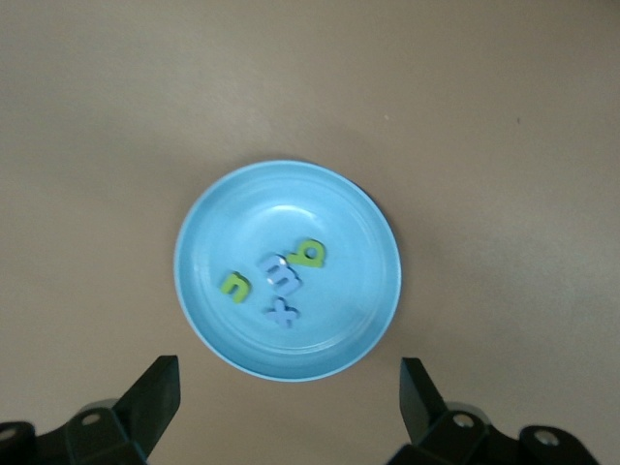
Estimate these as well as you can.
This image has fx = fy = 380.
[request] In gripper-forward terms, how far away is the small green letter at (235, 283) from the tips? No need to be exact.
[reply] About 18 cm.
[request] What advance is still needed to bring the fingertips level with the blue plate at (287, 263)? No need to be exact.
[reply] About 18 cm.
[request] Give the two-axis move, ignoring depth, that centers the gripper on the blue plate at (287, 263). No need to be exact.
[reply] 1 cm to the left, then 2 cm up.
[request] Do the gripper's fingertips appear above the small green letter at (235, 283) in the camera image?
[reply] No.
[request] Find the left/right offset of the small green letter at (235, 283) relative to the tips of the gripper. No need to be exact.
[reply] 6 cm to the left.
